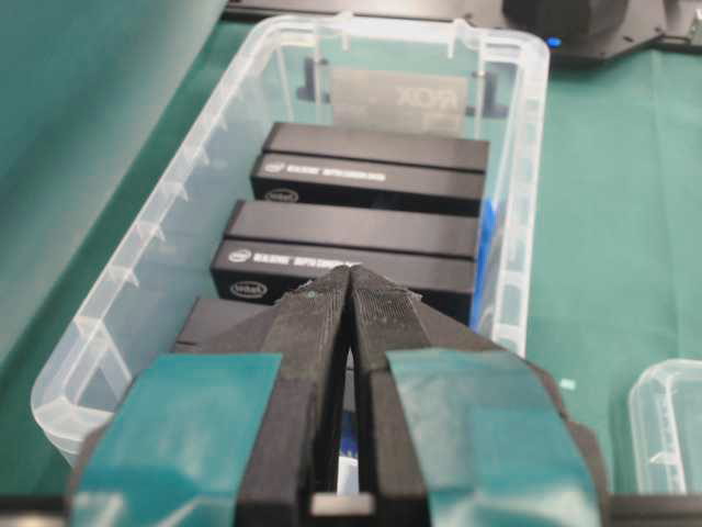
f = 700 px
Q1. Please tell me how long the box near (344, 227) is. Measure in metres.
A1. 0.135 m

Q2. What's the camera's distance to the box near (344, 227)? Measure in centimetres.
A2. 38.2 cm

